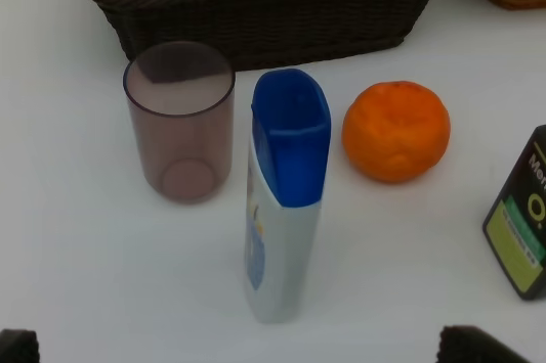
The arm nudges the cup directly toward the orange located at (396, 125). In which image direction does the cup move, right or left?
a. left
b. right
b. right
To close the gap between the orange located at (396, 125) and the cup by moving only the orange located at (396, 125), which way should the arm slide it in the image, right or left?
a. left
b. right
a. left
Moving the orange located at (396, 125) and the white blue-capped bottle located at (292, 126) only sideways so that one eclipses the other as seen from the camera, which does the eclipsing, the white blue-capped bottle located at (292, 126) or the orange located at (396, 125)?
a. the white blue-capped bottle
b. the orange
a. the white blue-capped bottle
